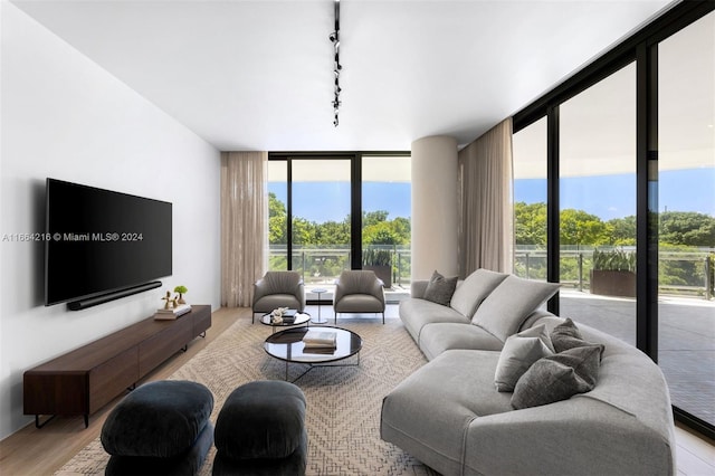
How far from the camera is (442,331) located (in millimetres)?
2857

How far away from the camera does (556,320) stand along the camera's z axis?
2355 millimetres

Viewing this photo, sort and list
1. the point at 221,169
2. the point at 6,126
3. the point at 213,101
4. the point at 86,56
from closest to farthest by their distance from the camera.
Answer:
1. the point at 6,126
2. the point at 86,56
3. the point at 213,101
4. the point at 221,169

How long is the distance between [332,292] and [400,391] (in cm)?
369

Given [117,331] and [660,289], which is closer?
[660,289]

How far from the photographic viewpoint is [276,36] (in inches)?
95.8

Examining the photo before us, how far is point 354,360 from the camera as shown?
10.7 feet

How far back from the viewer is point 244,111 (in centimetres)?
385

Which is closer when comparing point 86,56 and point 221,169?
point 86,56

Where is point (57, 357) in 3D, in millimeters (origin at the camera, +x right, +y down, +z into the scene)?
(-2265, 898, 2395)

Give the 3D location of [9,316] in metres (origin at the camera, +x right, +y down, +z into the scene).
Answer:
(-2.31, 0.52, 2.11)

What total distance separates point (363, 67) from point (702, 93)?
8.13ft

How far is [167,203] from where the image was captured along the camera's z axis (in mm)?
3807

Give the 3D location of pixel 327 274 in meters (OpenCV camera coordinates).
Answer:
(-0.55, 0.68, 5.92)

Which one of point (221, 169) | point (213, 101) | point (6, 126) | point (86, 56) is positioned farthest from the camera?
point (221, 169)

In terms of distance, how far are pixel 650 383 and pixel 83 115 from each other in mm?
4235

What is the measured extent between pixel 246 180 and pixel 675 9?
544 cm

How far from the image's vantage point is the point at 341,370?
3.02 metres

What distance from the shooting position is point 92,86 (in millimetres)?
2783

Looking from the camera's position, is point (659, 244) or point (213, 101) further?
point (213, 101)

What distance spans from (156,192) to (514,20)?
395 cm

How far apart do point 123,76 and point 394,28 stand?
2606mm

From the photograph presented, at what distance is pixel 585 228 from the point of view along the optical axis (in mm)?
3172
